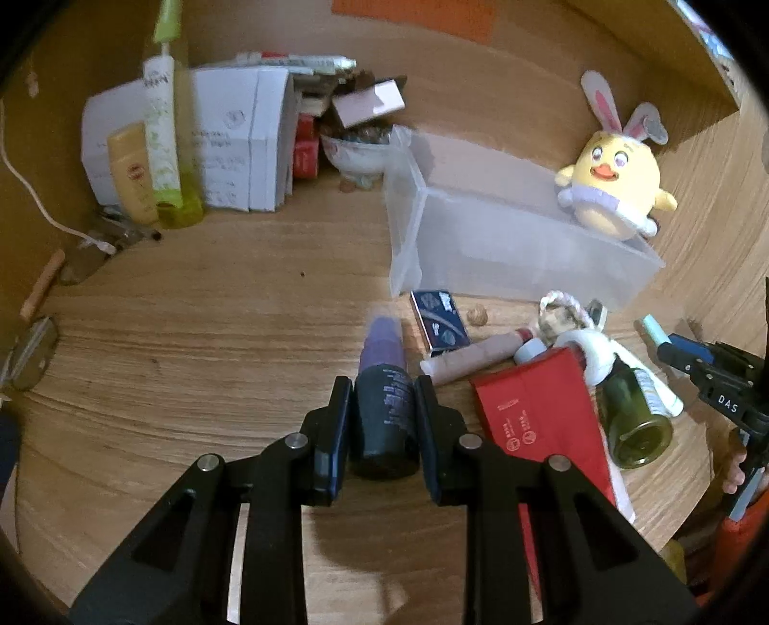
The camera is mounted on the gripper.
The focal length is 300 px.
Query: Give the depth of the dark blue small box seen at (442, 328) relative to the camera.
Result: Estimated at 17.6 centimeters.
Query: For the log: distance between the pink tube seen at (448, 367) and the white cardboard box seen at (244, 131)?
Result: My estimate is 23.3 centimeters.
